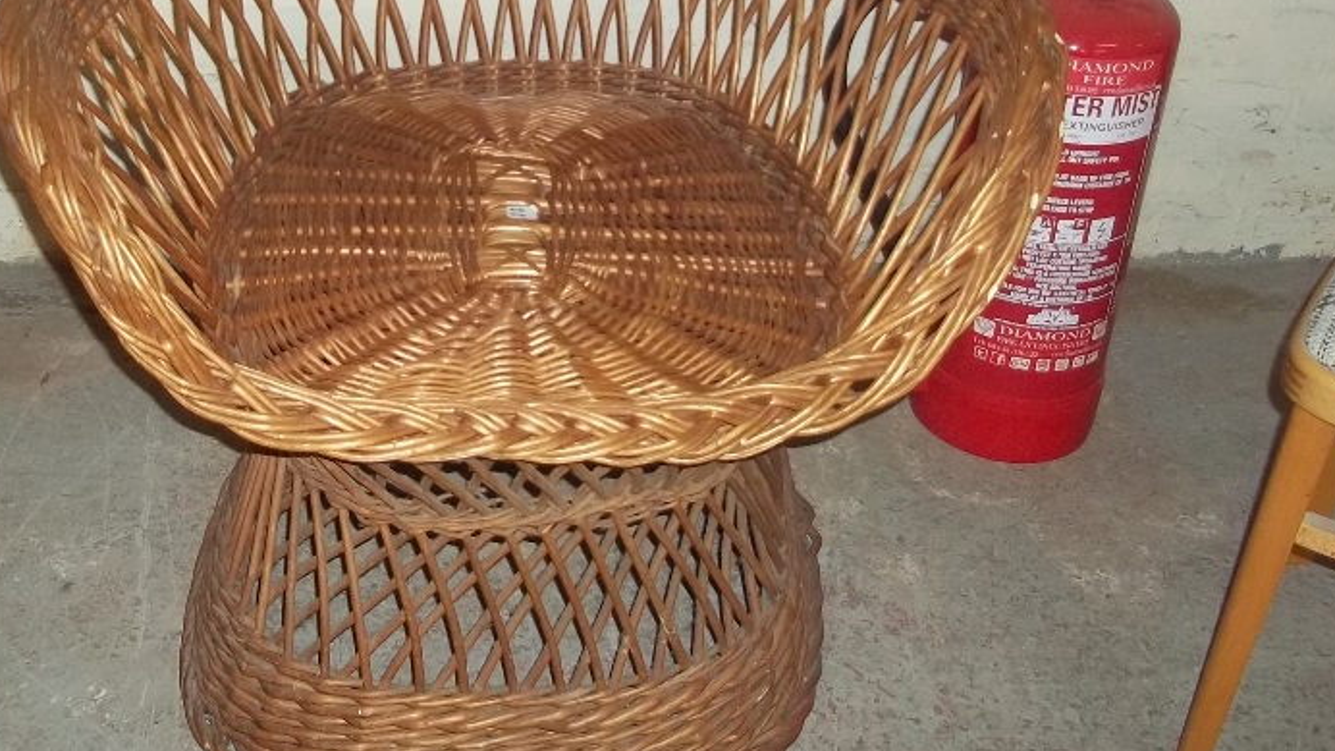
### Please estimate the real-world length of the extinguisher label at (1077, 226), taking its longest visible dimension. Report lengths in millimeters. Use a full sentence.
The longest measurement of the extinguisher label at (1077, 226) is around 254 millimeters.

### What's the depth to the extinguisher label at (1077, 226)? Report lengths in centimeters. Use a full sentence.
The z-distance from the camera to the extinguisher label at (1077, 226) is 150.3 centimeters.

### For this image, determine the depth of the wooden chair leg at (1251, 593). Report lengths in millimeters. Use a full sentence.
The estimated depth of the wooden chair leg at (1251, 593) from the camera is 1264 millimeters.

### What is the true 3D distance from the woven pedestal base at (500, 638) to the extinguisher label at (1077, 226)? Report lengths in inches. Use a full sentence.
Measured in 3D, the distance from the woven pedestal base at (500, 638) to the extinguisher label at (1077, 226) is 22.2 inches.

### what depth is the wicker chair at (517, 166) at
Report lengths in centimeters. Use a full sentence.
From the lens, the wicker chair at (517, 166) is about 139.3 centimeters away.

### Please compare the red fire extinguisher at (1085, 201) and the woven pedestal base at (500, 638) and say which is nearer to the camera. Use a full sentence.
When the red fire extinguisher at (1085, 201) and the woven pedestal base at (500, 638) are compared by distance to the camera, the closer is the woven pedestal base.

